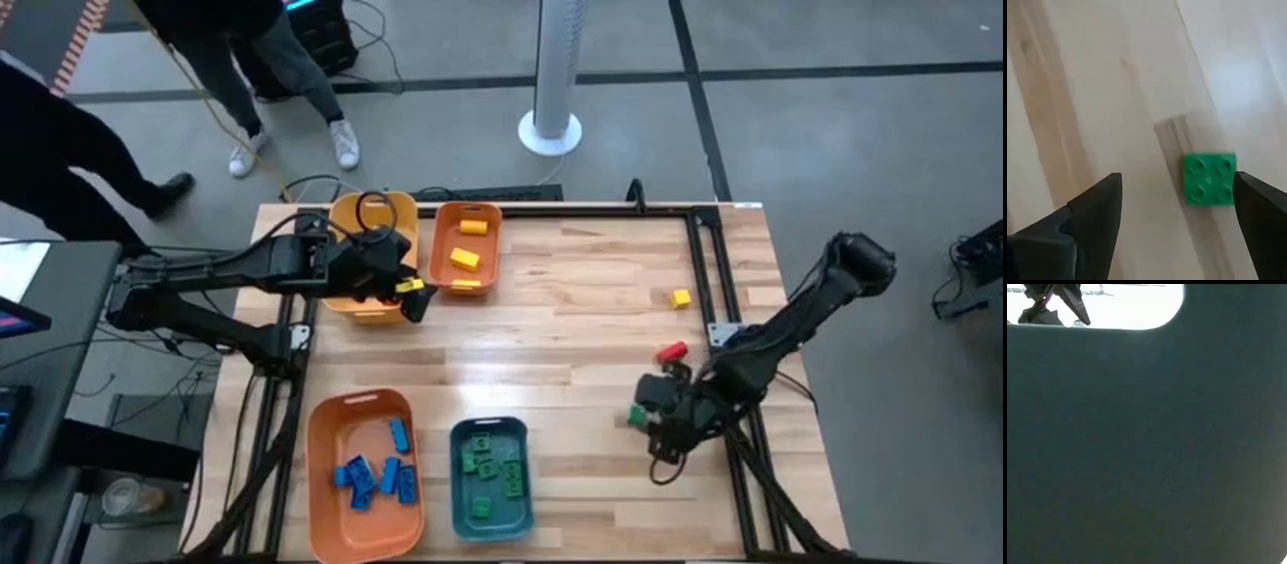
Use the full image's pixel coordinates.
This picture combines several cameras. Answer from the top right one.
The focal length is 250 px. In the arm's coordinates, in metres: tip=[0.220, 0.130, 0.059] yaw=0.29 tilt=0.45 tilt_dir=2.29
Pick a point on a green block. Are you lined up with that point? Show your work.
Green block: at (1209, 179)
Where the gripper would land: (1184, 174)
Gap right in the picture ≈ 0.016 m
Gap up in the picture ≈ -0.003 m
Picture right, in the arm's axes = (cos(yaw), sin(yaw)) = (cos(0.29), sin(0.29)) = (0.958, 0.286)
Picture up, in the arm's axes = (-sin(yaw), cos(yaw)) = (-0.286, 0.958)
Move = gap right · picture right + gap up · picture up = 0.016 · (0.958, 0.286) + (-0.003) · (-0.286, 0.958) = (0.016, 0.002) m
Target = tip + move = (0.220, 0.130) + (0.016, 0.002) = (0.236, 0.132) m
Length of the move = √(0.016² + 0.002²) = 0.016 m
Lined up (within 0.02 m)? 0.016 < 0.02, so yes
